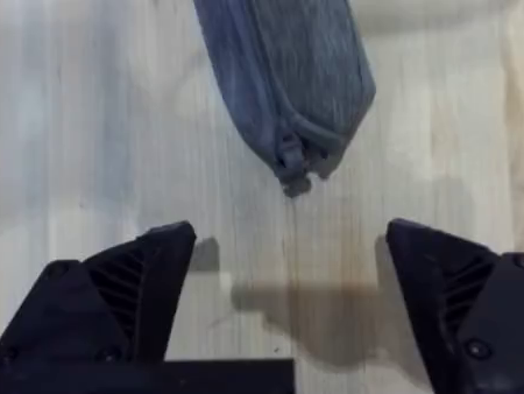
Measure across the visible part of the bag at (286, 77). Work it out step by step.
Real span ≈ 7.6 cm
Opposite edges: (223, 98), (363, 53)
Span in the image = √((363 - 223)² + (98 - 53)²) = 147 px
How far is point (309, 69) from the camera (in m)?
0.20
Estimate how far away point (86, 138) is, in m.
0.26
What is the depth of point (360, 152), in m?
0.26
